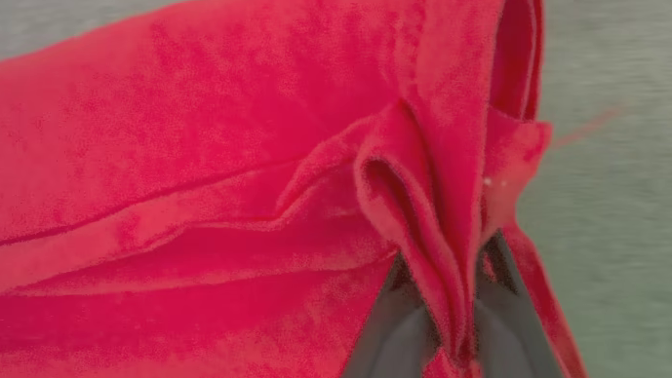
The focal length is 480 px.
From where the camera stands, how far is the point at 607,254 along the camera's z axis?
13.2cm

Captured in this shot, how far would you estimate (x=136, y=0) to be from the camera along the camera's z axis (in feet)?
0.575

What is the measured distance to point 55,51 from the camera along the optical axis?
17.3 cm

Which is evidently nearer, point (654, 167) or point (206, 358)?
point (654, 167)

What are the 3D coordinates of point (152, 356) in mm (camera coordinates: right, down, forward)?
(-55, 51, 170)

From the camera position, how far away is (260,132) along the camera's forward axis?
0.149 m

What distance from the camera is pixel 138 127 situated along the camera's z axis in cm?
16.2

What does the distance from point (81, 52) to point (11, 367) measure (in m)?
0.107

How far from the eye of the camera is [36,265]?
0.179 metres

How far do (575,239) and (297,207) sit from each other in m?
0.082

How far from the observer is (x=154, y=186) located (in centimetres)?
16.6

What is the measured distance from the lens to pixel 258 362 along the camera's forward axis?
157 mm

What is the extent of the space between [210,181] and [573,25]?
0.123 m

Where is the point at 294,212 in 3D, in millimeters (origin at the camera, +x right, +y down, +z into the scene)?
(-11, 7, 145)

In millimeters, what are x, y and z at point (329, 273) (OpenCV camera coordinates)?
(-1, 25, 149)

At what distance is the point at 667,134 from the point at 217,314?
0.148 meters

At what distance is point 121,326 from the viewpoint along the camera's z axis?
17.5cm

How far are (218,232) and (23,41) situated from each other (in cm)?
10.3

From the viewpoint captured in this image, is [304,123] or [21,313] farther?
[21,313]

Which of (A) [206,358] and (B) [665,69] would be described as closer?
(B) [665,69]

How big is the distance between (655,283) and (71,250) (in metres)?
0.181
